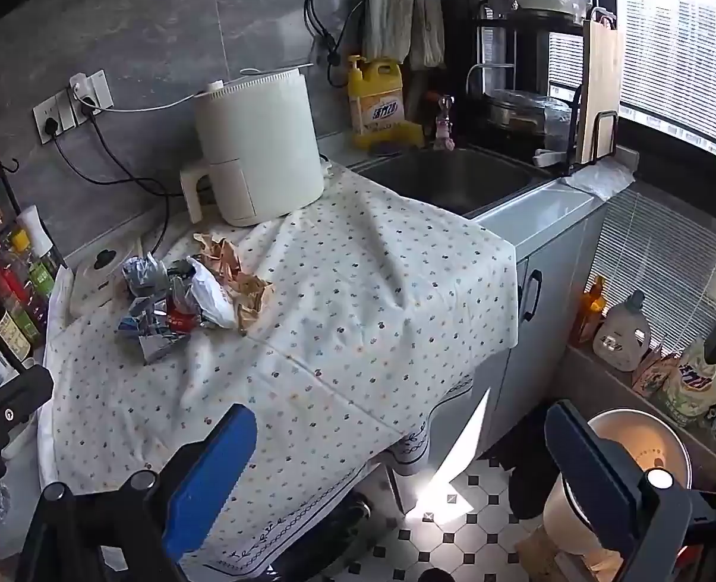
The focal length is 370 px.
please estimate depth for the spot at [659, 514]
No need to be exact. I'd estimate 4 cm.
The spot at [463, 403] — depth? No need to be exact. Depth: 71 cm.
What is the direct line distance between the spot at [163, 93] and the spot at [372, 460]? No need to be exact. Roughly 82 cm.
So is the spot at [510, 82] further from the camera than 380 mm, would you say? yep
